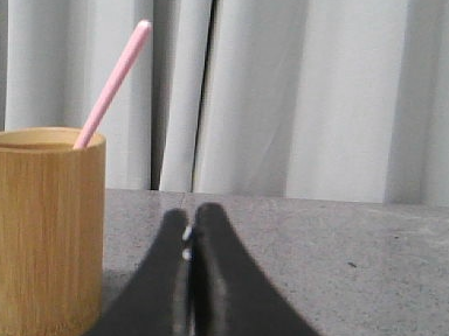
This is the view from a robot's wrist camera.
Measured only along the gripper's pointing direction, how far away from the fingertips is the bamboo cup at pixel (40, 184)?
roughly 21.6 centimetres
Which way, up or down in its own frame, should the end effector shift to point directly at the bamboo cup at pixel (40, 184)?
down
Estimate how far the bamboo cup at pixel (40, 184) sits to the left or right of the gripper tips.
left by 9.8 centimetres
